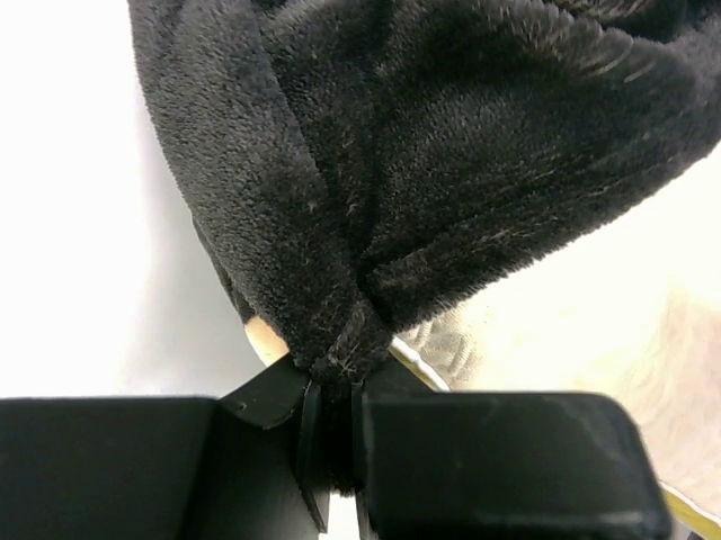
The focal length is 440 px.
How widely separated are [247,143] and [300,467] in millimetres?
73

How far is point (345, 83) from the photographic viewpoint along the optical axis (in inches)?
4.55

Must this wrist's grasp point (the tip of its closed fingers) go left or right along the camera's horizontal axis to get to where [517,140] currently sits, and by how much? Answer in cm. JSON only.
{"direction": "right", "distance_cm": 4.5}

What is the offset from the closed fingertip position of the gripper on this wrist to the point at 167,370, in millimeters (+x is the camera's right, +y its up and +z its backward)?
(-98, -34, -82)

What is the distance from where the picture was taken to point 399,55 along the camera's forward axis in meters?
0.117

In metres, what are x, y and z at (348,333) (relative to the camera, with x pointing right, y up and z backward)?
(-0.003, -0.013, -0.097)

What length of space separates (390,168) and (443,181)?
14mm

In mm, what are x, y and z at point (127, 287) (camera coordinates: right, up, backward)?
(-123, -6, -228)

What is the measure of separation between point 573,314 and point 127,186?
245 millimetres

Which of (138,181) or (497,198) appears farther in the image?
(138,181)

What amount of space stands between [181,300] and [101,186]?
71 millimetres

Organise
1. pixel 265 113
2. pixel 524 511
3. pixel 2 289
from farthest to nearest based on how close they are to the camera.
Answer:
pixel 2 289, pixel 265 113, pixel 524 511

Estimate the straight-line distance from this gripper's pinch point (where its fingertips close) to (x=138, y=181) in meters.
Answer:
0.152

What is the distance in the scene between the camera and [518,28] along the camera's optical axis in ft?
0.361

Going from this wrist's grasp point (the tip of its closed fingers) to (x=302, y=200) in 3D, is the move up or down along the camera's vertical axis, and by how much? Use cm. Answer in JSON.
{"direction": "up", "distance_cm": 3.4}

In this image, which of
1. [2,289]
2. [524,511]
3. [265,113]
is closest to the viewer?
[524,511]

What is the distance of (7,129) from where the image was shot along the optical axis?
8.45 inches

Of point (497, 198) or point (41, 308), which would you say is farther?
point (41, 308)

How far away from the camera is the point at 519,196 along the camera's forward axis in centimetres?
10.9

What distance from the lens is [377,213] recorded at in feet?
0.370

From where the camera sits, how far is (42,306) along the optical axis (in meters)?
0.218

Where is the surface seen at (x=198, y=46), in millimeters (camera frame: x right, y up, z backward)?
(-40, 56, -107)

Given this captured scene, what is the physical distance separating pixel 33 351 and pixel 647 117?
27.0 cm

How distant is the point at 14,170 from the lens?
0.706 feet

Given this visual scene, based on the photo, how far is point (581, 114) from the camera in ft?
0.358

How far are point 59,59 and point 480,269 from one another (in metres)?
0.240

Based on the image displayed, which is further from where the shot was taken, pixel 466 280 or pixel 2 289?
pixel 2 289
